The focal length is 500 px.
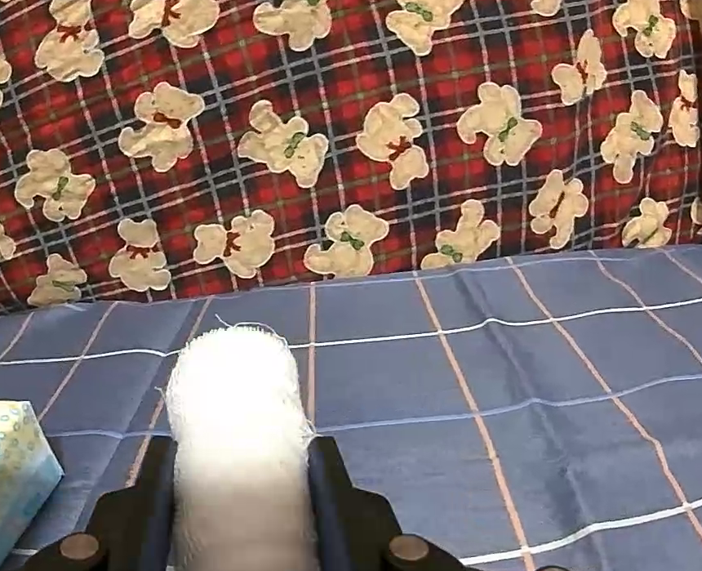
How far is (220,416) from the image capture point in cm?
11.1

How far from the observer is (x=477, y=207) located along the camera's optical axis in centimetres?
43.1

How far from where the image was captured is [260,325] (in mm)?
369

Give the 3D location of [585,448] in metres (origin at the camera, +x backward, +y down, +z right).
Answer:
(-0.224, 0.077, 0.122)

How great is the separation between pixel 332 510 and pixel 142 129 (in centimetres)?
36.0

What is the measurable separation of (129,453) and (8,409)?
73mm

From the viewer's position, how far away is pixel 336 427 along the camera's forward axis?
10.14 inches

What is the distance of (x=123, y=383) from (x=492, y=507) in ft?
0.792

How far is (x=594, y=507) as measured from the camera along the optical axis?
0.189m

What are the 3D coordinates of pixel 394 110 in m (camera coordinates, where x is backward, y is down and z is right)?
(-0.393, -0.141, 0.040)

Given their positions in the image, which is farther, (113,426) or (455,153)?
(455,153)

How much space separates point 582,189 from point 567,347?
0.190 meters

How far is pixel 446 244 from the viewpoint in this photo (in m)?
0.445

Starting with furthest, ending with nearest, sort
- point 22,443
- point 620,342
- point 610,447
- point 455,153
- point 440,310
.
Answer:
1. point 455,153
2. point 440,310
3. point 620,342
4. point 610,447
5. point 22,443

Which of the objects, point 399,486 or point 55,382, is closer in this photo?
point 399,486

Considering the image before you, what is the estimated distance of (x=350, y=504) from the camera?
0.296 feet

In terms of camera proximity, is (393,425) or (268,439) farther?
(393,425)

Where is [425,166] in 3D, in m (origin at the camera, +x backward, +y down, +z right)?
(-0.413, -0.100, 0.065)

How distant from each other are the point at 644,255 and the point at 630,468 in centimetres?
29.7

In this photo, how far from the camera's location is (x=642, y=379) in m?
0.269

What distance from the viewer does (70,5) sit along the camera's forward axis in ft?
0.996

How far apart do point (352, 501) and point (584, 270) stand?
15.29 inches

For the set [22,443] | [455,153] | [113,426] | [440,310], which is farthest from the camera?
[455,153]
